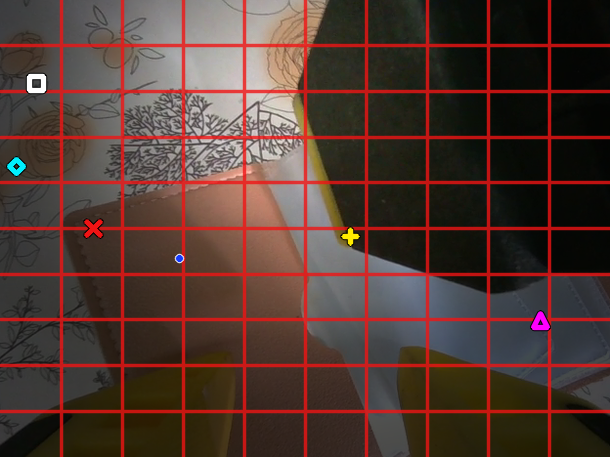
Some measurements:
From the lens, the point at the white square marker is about 14.8 centimetres away.
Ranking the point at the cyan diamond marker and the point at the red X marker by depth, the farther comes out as the point at the cyan diamond marker.
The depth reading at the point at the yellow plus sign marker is 8.0 centimetres.
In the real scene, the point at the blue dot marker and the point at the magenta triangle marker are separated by 11.3 centimetres, point to point.
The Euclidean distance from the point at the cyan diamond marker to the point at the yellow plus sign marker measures 13.7 centimetres.
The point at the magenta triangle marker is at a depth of 12.1 centimetres.
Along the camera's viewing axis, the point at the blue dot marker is 10.4 centimetres out.
